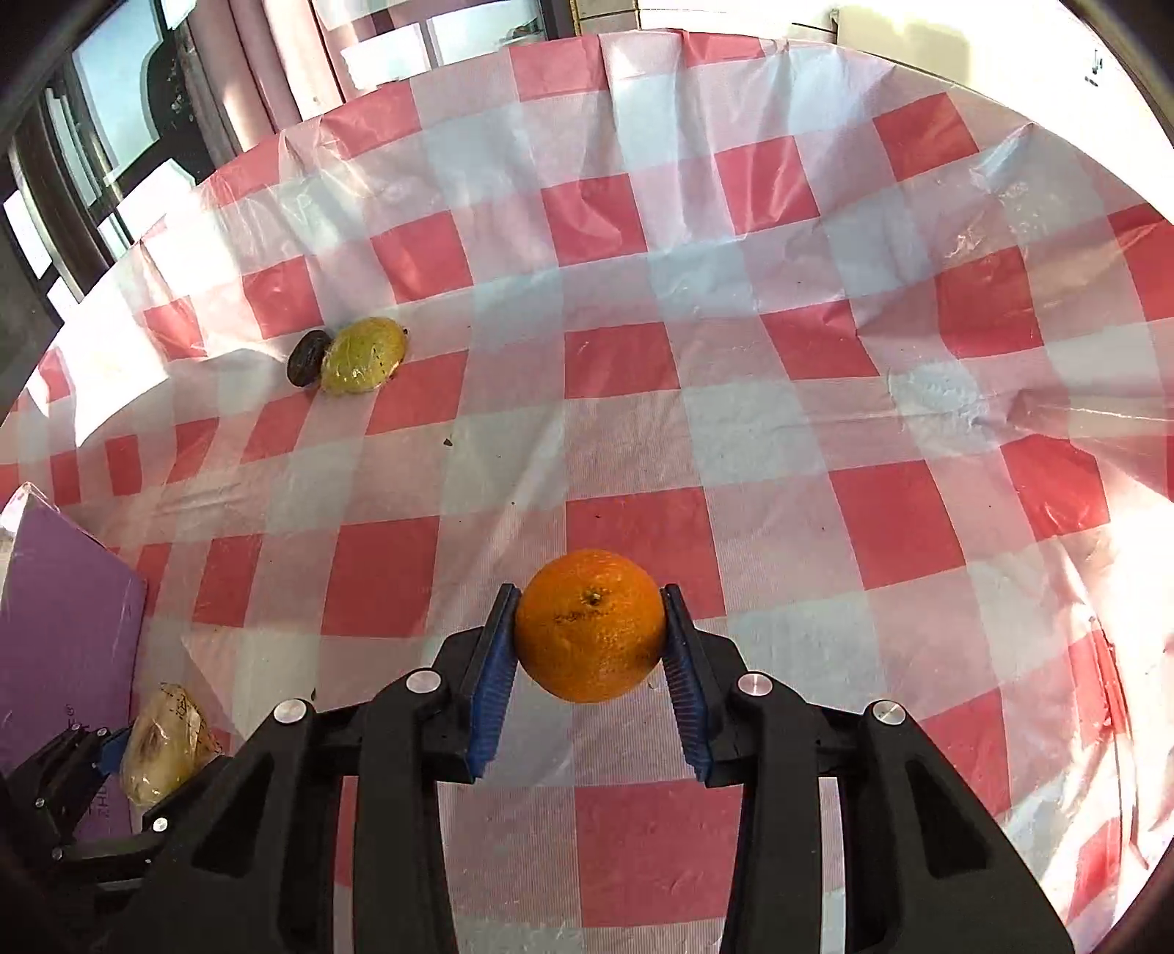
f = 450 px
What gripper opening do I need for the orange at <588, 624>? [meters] 0.03 m
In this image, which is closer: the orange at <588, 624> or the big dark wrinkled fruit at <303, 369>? the orange
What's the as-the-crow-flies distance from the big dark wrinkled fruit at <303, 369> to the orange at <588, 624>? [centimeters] 27 cm
